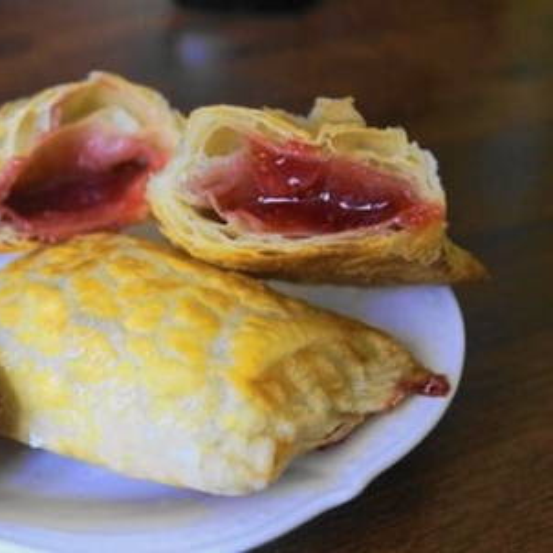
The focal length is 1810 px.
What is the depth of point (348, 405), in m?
0.405
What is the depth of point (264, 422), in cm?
38.6
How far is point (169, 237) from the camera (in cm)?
42.8
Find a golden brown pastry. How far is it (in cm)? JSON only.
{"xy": [171, 363], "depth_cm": 39.5}
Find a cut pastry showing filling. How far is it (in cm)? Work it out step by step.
Position in the image: (306, 198)
Edge pixels: (163, 169), (482, 268)
Size in pixels = √((482 − 163)² + (268 − 169)²) = 334 px
Physical size ≈ 7.8 cm
Distance = focal length × physical size / size in pixels = 1810 × 7.8 / 334 = 42.3 cm
